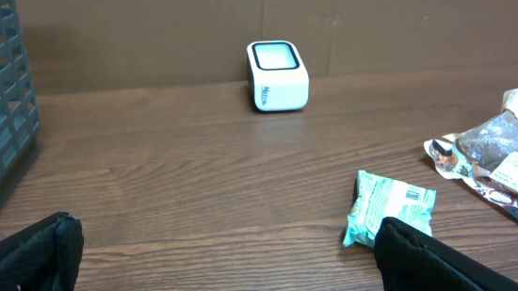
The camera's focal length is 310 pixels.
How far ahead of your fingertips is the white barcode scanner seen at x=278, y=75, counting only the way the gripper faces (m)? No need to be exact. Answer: 0.40 m
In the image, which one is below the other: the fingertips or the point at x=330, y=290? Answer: the point at x=330, y=290
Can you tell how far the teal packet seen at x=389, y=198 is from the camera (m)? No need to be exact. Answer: 0.30 m
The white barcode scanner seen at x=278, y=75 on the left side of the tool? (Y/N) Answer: N
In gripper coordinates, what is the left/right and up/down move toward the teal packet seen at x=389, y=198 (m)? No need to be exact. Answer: right: 0.16 m, then down: 0.13 m
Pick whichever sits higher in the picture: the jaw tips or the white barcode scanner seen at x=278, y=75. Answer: the white barcode scanner seen at x=278, y=75
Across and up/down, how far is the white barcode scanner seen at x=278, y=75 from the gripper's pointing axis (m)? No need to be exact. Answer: right: 0.08 m, then down: 0.08 m
